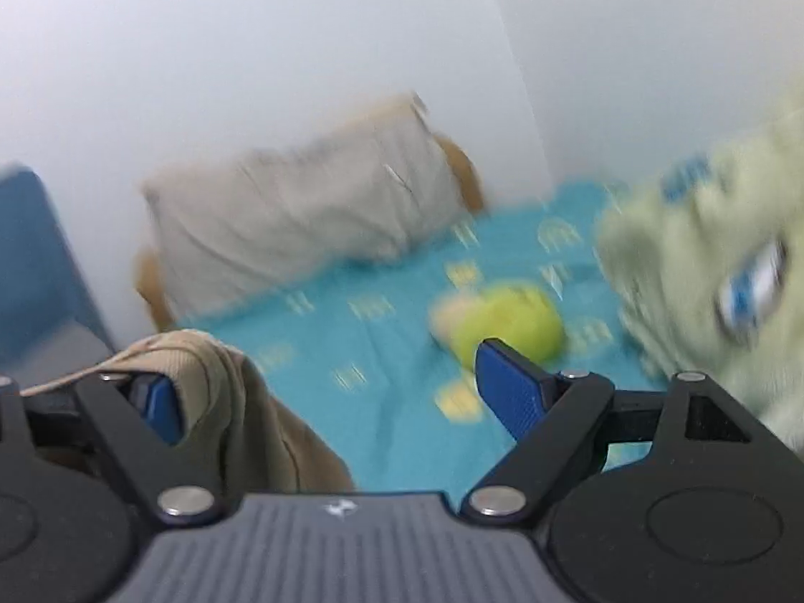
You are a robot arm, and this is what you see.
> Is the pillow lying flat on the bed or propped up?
The pillow is propped up at the head of the bed.
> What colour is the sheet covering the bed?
Turquoise with pale yellow markings
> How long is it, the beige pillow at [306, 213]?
approx. 67.2 cm
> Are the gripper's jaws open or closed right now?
Open, with the jaws apart
